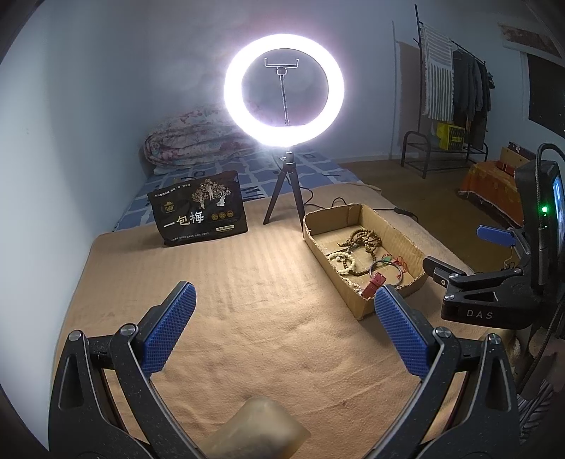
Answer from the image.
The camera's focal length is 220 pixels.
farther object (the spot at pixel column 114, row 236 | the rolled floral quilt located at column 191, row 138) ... The rolled floral quilt located at column 191, row 138.
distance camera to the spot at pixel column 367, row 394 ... 217 millimeters.
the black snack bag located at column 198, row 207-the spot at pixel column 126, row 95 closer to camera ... The black snack bag located at column 198, row 207.
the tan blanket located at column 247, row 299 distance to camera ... 383 millimeters.
